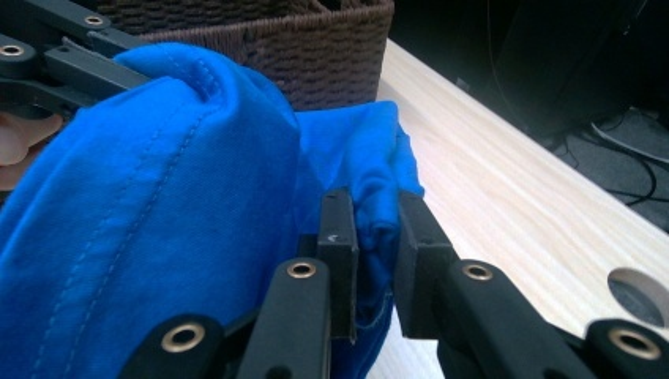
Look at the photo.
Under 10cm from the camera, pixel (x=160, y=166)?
yes
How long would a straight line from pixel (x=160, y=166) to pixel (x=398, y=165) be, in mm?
85mm
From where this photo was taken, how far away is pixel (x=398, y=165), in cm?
13.3cm
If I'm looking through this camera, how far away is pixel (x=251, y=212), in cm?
10.1cm
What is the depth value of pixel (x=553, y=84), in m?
1.389m
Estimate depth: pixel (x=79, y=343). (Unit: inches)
3.4in
